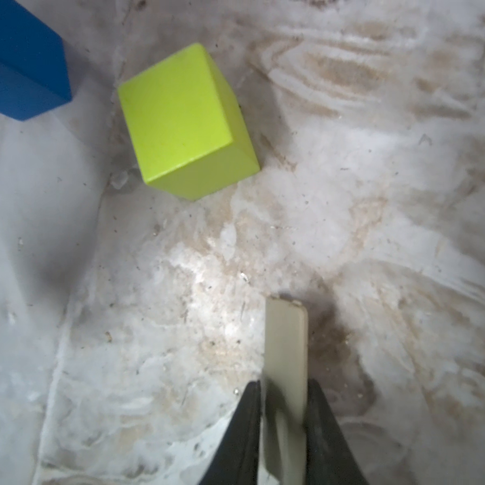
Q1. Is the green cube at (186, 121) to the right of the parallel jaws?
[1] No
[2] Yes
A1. [1]

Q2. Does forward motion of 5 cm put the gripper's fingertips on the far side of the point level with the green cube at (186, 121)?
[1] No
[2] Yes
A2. [2]

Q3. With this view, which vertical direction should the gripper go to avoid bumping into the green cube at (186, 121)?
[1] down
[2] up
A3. [1]

